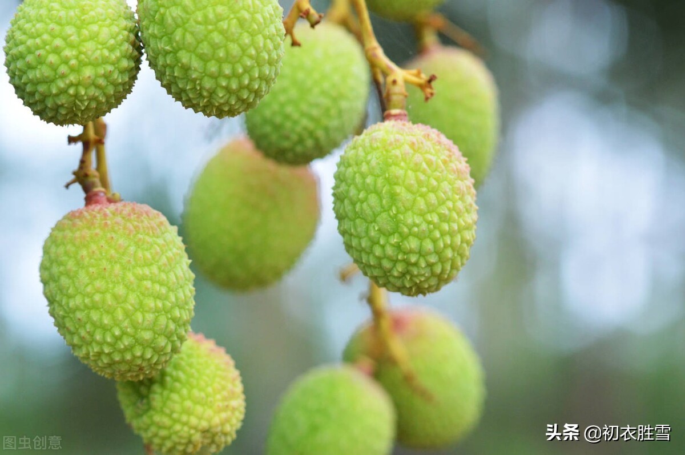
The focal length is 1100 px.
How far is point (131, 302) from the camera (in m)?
0.19
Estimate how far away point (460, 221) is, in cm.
19.3
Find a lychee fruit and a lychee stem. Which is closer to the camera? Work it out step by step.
Lychee fruit: pixel (119, 287), depth ≈ 18.9 cm
Lychee stem: pixel (393, 338), depth ≈ 28.4 cm
Depths: 18.9 < 28.4
Closer to the camera: lychee fruit
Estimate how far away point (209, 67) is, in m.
0.18
